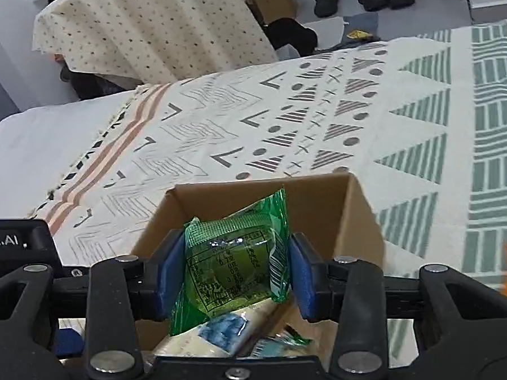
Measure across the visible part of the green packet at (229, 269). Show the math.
Physical span ~ 2.9 cm
Opposite edges: (214, 221), (241, 307)
Apparent span = sqrt((241 - 214)**2 + (307 - 221)**2) = 90 px
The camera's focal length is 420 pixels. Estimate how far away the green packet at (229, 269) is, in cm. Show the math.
Distance = focal length * physical span / apparent span = 420 * 2.9 / 90 = 13.5 cm
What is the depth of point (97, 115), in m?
0.864
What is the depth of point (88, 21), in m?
0.902
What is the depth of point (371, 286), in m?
0.082
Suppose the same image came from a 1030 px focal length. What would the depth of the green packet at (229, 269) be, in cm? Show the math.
Distance = focal length * physical span / apparent span = 1030 * 2.9 / 90 = 33.2 cm
